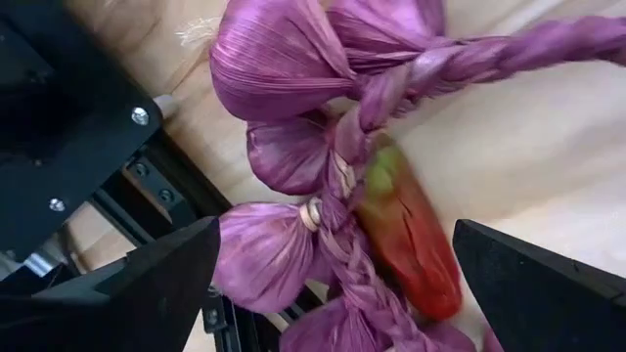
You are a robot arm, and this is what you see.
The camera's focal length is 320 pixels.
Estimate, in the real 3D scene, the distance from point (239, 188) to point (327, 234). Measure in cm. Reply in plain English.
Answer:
Just about 9.8 cm.
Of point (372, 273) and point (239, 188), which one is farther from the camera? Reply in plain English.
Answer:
Point (239, 188), by depth.
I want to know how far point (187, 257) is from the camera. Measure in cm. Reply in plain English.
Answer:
Close to 8.3 cm.
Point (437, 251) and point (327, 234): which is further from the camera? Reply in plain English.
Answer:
point (437, 251)
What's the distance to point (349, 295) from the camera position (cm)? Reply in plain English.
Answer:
Looks like 16.1 cm.
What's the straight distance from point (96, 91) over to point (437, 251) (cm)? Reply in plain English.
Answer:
20.7 cm or so.
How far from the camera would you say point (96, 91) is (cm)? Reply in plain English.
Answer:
Close to 17.1 cm.
